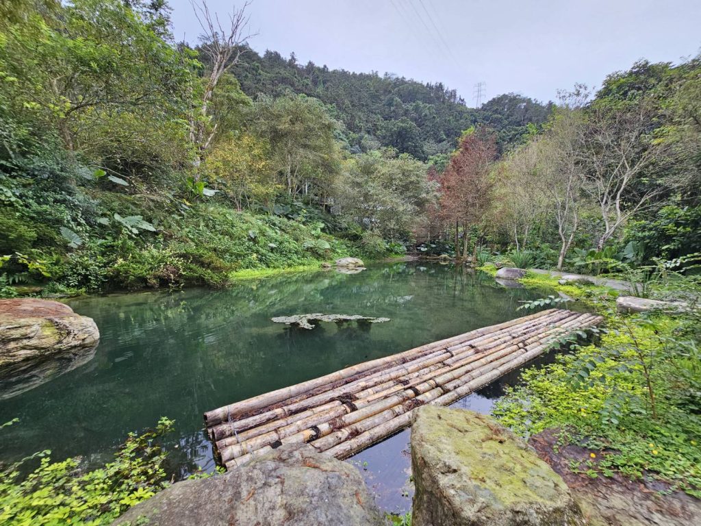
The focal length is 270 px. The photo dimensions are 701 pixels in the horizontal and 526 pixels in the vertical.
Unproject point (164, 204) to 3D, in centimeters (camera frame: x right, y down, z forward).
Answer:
(-720, -227, 1054)

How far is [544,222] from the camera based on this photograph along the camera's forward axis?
17.2m

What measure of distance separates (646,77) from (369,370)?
18.8 meters

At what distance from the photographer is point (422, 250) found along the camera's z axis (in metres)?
23.7

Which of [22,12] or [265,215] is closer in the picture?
[22,12]

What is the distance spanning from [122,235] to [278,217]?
9.53 m

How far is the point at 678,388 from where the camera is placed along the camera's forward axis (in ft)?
7.83

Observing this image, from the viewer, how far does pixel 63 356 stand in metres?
3.84

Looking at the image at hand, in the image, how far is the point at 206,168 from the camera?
13.3m

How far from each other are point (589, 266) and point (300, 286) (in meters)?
12.1

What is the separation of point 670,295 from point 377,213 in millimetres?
16109

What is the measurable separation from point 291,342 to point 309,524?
12.4 ft

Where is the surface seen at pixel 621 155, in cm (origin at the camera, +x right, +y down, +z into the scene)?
(1082, -428, 1088)

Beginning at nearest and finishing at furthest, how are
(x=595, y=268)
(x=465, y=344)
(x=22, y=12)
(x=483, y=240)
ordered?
(x=465, y=344) → (x=22, y=12) → (x=595, y=268) → (x=483, y=240)

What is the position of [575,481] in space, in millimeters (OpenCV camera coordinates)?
(1500, 1455, 1815)

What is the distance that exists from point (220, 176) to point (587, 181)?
17.4 meters

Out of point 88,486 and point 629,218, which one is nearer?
point 88,486

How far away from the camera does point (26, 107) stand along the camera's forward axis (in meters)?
6.65

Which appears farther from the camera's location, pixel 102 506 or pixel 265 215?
pixel 265 215

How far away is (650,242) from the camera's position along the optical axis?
9492 millimetres

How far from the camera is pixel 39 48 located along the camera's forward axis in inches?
256

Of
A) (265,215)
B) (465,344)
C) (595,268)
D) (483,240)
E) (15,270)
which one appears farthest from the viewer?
(483,240)

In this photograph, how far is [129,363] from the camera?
13.0 ft
